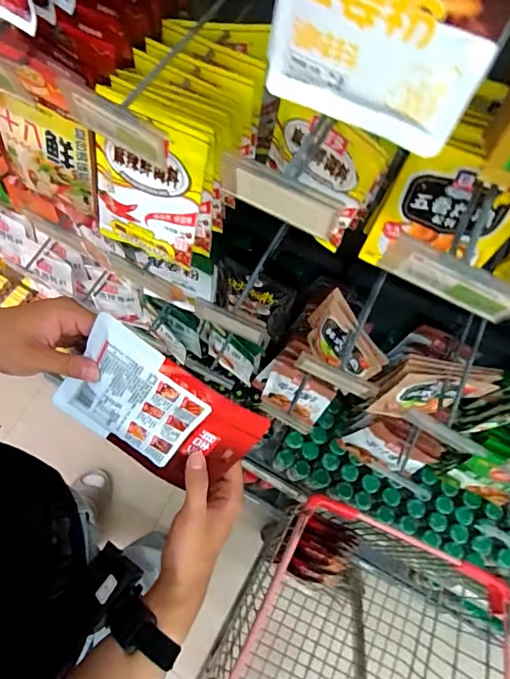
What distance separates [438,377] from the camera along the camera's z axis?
60.8 centimetres

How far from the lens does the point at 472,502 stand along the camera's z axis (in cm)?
105.5

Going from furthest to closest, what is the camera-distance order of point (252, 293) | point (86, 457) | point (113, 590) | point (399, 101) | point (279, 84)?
point (86, 457), point (252, 293), point (113, 590), point (279, 84), point (399, 101)

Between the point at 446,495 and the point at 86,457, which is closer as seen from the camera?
the point at 446,495

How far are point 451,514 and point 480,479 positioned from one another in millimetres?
172

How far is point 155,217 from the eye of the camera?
1.508 feet

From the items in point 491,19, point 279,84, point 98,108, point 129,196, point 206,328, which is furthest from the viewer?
point 206,328

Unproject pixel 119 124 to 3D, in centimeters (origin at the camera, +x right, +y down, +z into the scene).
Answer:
(-11.4, -17.5, 35.3)

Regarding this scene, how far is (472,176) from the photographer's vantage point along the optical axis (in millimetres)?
423

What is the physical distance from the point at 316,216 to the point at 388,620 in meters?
0.98

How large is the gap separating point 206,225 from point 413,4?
0.927 feet

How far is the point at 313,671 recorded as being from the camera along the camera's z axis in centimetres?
93.2

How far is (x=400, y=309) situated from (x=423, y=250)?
740mm

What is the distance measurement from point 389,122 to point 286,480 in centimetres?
95.2

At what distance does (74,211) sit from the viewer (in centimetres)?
56.0

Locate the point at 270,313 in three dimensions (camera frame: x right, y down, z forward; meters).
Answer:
(0.016, -0.039, 0.713)

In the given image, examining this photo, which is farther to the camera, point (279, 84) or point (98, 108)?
point (98, 108)

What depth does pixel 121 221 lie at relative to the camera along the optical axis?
18.99 inches

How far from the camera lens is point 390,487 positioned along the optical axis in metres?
1.05

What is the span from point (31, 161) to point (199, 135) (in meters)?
0.26

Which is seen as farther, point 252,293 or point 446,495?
point 446,495

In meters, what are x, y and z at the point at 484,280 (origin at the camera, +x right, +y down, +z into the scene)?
(0.154, -0.039, 0.323)

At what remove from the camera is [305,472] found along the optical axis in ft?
3.39
